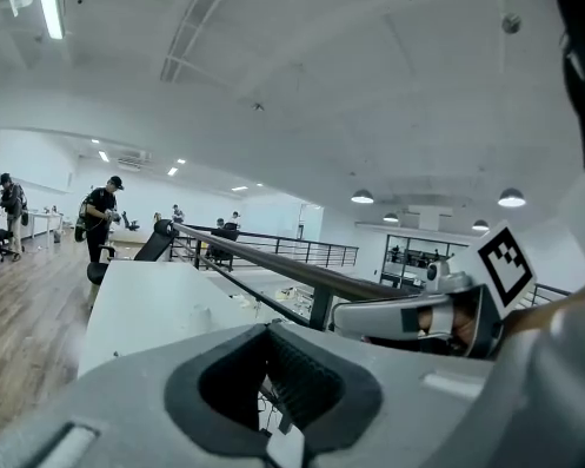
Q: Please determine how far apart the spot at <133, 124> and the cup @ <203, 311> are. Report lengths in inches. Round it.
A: about 130 in
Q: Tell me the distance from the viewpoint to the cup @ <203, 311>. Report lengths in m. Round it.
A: about 0.49 m
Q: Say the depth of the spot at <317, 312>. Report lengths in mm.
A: about 639 mm
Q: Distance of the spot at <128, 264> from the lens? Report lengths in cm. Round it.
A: about 89 cm
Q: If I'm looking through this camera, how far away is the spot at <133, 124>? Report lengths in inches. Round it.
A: about 75 in
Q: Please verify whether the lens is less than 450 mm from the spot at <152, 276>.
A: no
